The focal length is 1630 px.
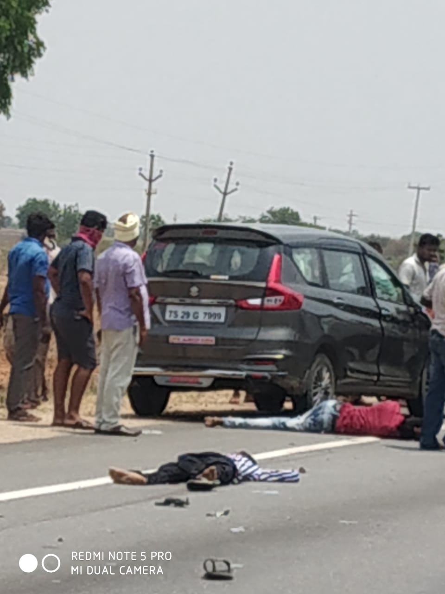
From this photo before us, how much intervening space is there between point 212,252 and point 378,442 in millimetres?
2568

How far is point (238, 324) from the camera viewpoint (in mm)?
15031

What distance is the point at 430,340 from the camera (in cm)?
1387

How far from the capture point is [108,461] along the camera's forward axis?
1209 cm

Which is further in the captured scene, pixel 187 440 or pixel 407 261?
pixel 407 261

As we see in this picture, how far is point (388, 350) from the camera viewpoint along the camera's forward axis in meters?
16.4

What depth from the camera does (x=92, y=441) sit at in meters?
13.3

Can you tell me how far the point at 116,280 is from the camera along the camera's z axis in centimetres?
1381

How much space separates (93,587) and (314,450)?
219 inches

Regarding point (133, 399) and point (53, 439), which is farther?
point (133, 399)

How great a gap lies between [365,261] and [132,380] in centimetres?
273

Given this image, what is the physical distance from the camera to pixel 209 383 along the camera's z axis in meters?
15.1

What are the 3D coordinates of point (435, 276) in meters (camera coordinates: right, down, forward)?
(1.83, -0.17, 13.98)

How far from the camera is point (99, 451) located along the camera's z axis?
41.4 ft

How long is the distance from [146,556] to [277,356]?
6.54 meters

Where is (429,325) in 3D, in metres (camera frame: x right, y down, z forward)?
(2.15, 0.30, 16.84)

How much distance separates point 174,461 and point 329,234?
4.84 meters

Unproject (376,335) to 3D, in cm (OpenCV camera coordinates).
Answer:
(154, 39, 1622)

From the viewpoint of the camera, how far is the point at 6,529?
9195 mm

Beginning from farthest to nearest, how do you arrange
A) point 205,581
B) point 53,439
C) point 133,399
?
1. point 133,399
2. point 53,439
3. point 205,581

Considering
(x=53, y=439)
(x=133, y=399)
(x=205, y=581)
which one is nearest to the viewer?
(x=205, y=581)

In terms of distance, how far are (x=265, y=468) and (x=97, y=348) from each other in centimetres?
621
